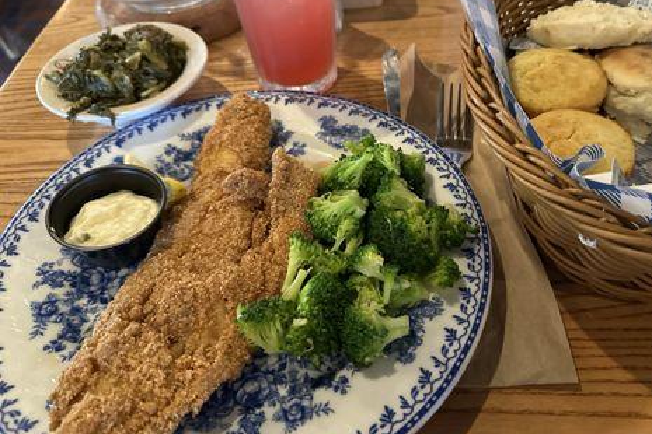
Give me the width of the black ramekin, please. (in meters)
0.074 metres

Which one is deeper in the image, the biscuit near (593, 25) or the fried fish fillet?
the biscuit

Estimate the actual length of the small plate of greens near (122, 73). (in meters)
0.122 metres

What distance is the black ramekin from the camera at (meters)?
0.473 metres

